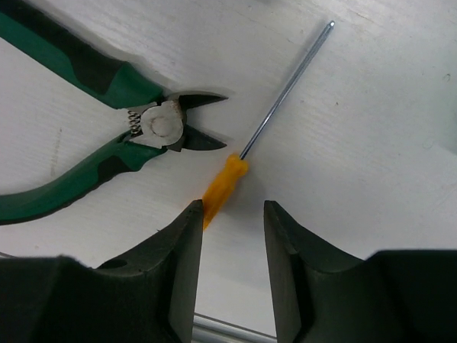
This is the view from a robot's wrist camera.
Does the green pliers located at (159, 128) have to shift right or left so it's in the horizontal middle of the photo?
Options: right | left
right
Is the small orange screwdriver located at (221, 188) located within 2 cm of the gripper's pointing line?
Options: No | Yes
Yes
Regarding the picture, is the small orange screwdriver located at (221, 188) down or up from the green pliers located at (159, 128)?
Options: down | up
down
